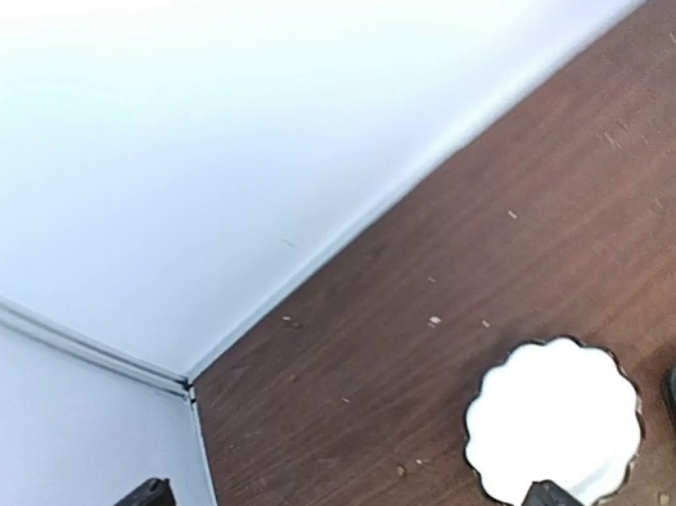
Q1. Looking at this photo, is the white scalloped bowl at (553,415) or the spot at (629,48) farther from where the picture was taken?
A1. the spot at (629,48)

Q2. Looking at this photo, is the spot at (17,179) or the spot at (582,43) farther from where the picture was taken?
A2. the spot at (582,43)

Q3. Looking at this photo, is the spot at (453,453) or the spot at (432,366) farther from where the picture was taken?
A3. the spot at (432,366)

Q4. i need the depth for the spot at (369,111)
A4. approximately 0.489m

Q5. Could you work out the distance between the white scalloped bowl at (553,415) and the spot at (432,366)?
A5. approximately 0.146m

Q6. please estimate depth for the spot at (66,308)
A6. approximately 0.502m

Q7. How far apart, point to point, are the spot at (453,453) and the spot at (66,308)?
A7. approximately 0.506m

